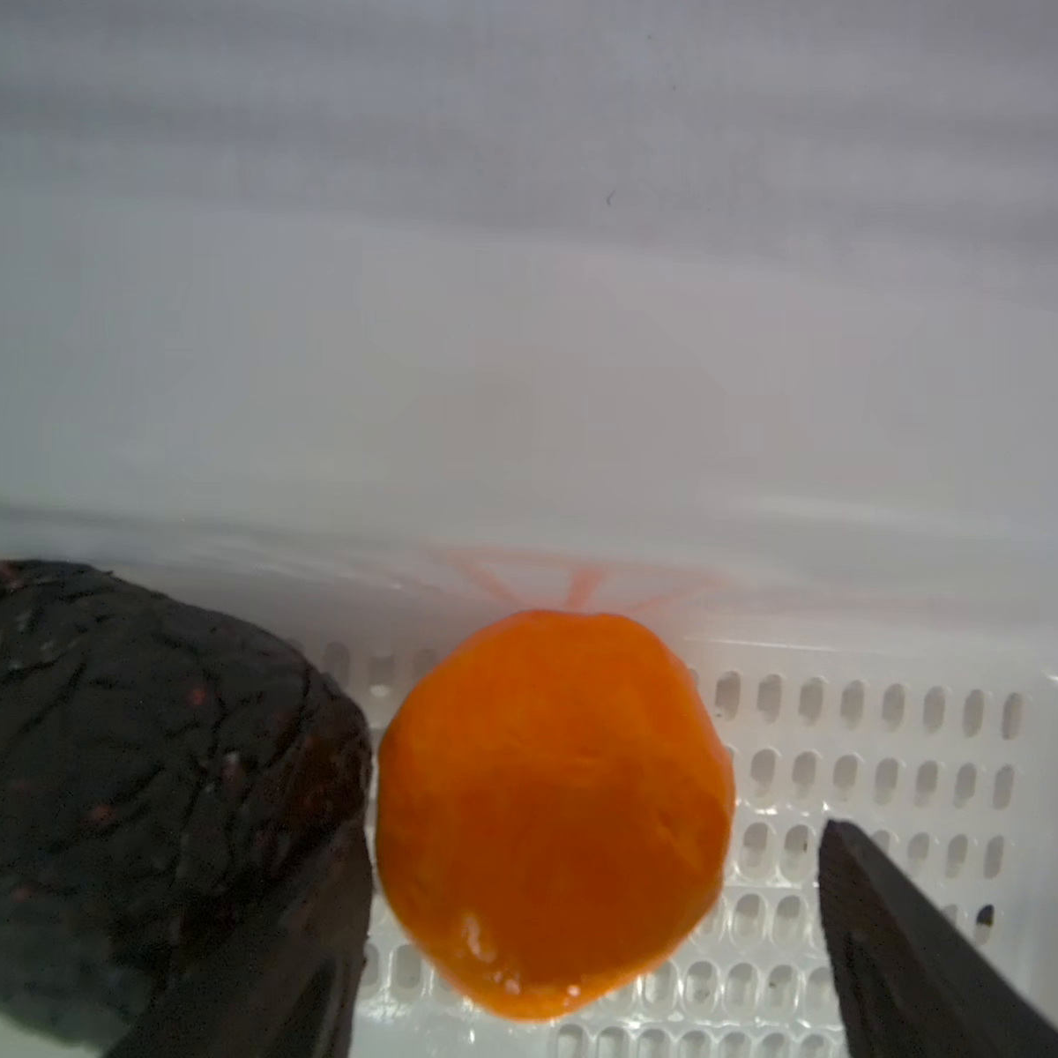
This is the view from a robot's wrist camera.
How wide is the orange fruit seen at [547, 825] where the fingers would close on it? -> ~0.057 meters
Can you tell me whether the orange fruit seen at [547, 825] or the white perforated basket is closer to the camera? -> The orange fruit
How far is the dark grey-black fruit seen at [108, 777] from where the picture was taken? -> ~0.076 meters
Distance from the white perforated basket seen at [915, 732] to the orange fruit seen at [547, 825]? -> ~0.094 meters
